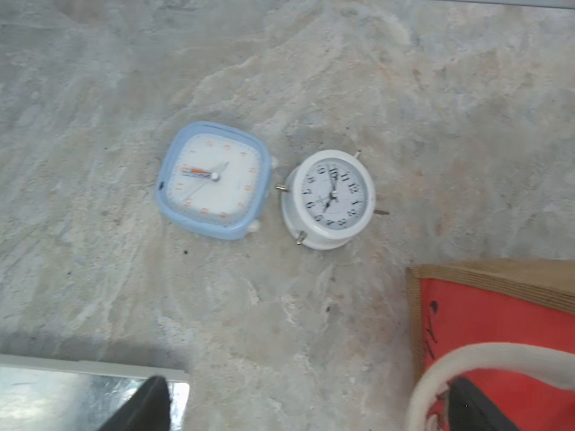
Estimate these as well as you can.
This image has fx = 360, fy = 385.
Laterally, the blue square alarm clock at x=213, y=185 lies away from the gripper tips by 9 cm left.
Moving straight along its axis, the tool tip reaches the level of the blue square alarm clock at x=213, y=185 after 22 cm.
